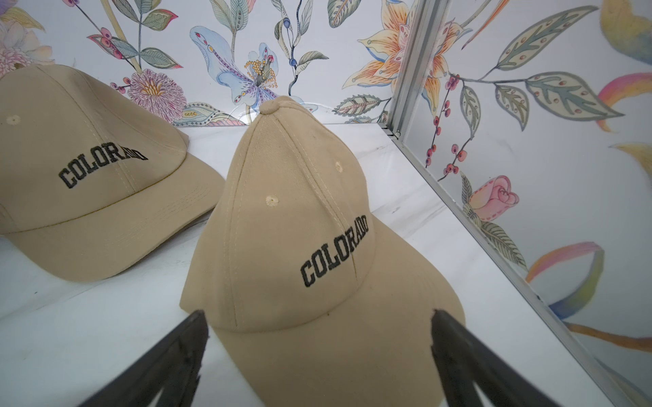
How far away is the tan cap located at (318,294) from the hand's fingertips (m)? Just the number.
0.068
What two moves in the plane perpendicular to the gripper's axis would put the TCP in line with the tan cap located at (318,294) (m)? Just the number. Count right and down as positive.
[-0.001, 0.043]
